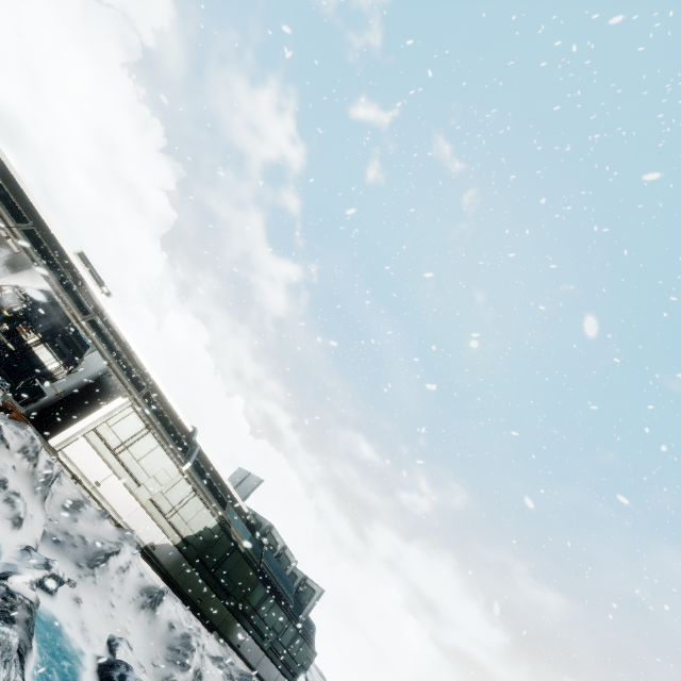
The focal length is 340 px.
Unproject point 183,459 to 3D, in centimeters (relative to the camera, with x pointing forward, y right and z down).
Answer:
(1522, -701, 530)

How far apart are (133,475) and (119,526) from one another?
1.88 metres

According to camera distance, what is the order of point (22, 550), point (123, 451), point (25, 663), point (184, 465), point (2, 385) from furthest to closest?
point (184, 465), point (123, 451), point (2, 385), point (22, 550), point (25, 663)

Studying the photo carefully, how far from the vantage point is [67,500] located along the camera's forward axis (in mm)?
10539

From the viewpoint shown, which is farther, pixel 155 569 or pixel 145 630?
pixel 155 569

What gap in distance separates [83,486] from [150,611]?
515cm

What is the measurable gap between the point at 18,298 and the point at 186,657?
1803 cm

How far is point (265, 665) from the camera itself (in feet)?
56.5

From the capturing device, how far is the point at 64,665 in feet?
20.4

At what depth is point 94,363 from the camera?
40.0 ft

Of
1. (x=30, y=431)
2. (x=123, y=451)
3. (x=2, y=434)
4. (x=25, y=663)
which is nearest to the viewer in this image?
(x=25, y=663)

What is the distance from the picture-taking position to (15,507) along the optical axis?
7555 mm

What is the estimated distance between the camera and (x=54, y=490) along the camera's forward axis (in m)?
10.4

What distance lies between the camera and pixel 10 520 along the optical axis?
7316 millimetres

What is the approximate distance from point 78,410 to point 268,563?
11678 millimetres

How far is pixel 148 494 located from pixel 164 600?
4206mm

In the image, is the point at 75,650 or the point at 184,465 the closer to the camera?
the point at 75,650

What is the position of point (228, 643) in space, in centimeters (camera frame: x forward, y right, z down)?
(1591, -524, 1414)

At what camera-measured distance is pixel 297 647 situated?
18.6m

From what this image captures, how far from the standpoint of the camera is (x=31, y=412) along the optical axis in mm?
11336

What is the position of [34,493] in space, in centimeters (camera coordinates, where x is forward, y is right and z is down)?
(870, -782, 390)

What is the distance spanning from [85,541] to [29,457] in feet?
9.04
